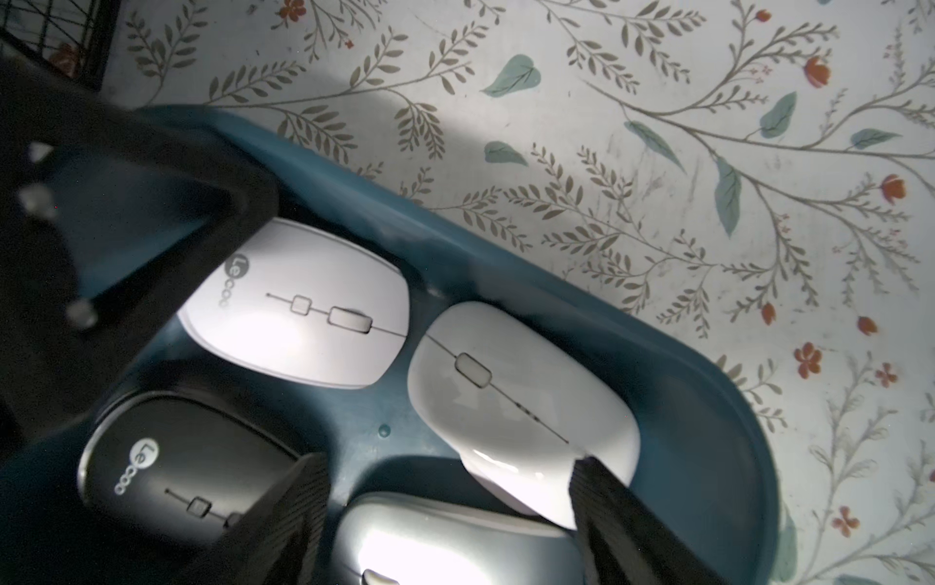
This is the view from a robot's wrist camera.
[INFO] finger-to-black plastic mouse at (186,454) gap: 5 inches
[INFO] the white mouse at (300,311) horizontal side vs hand: left
[INFO] approach-axis distance from fingertips to the white mouse at (300,311): 2 inches
